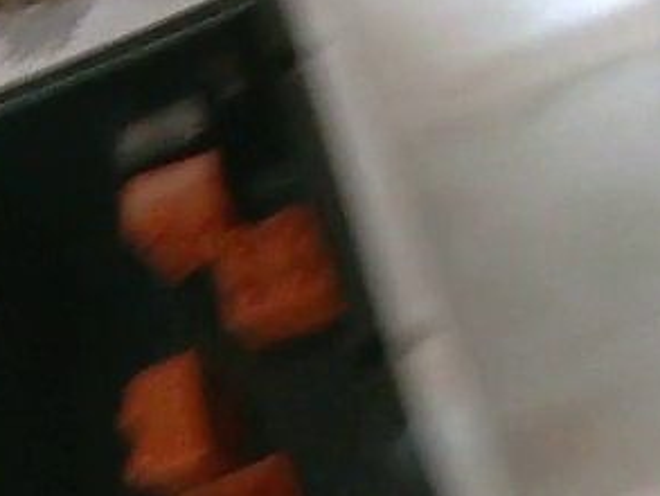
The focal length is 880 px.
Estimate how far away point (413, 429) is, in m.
0.17
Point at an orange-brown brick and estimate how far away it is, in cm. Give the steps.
Position in the image: (273, 269)
Opposite edges: (260, 225), (289, 336)
Size in pixels = sqrt((289 - 260)^2 + (336 - 225)^2) = 115 px
Physical size: about 3.6 cm
Distance from the camera = focal length * physical size / size in pixels = 880 * 3.6 / 115 = 27.5 cm
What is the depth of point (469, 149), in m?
0.29
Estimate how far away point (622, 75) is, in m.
0.28
